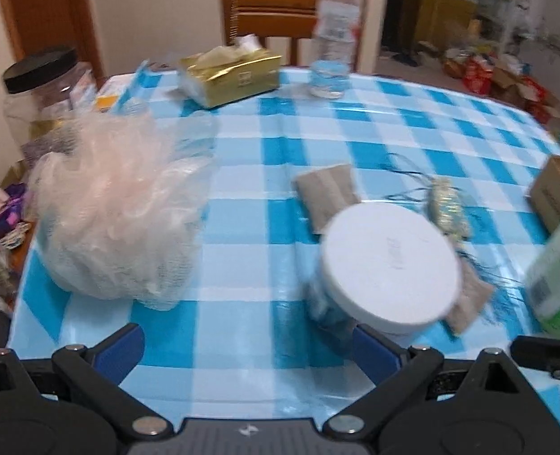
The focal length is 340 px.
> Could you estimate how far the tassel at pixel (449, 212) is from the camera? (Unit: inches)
It's 12.3 in away.
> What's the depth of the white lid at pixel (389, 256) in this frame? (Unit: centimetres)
Roughly 20.4 cm.
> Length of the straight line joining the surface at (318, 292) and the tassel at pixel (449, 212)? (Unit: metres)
About 0.188 m.
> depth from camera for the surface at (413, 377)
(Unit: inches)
Its depth is about 2.8 in.
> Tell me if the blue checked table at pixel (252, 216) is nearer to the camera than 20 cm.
no
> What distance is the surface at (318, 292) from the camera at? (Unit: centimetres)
Somewhere near 21.6 cm.
